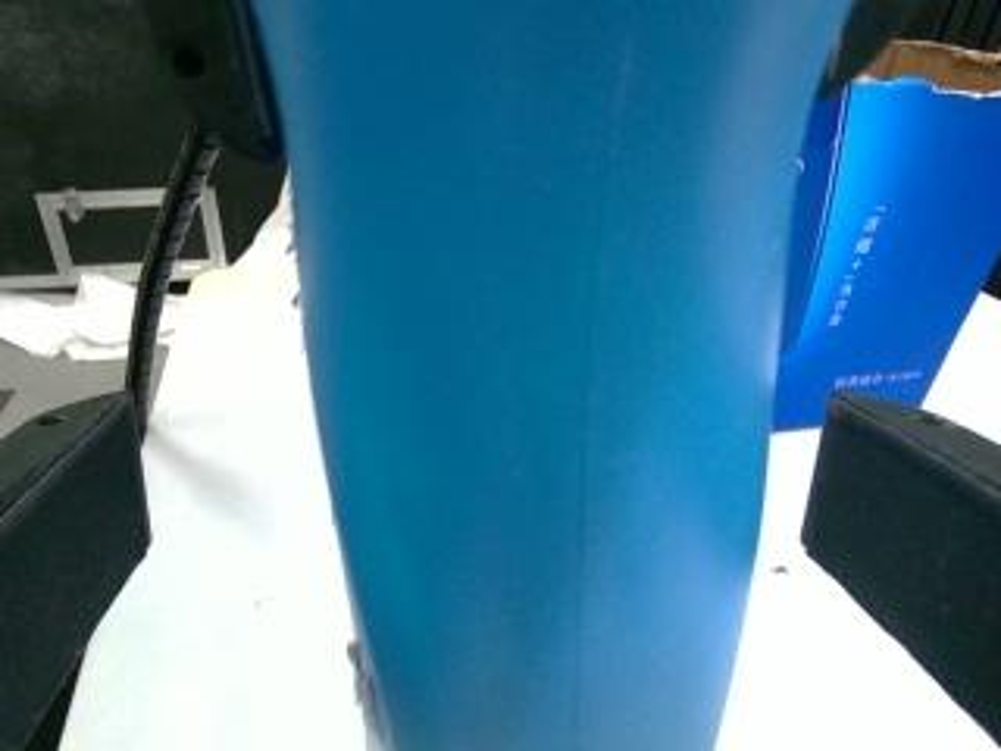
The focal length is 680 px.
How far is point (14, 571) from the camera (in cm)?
6.3
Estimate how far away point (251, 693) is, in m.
0.221
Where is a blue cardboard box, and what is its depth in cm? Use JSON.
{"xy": [930, 142], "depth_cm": 26.0}
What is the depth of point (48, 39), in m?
1.633
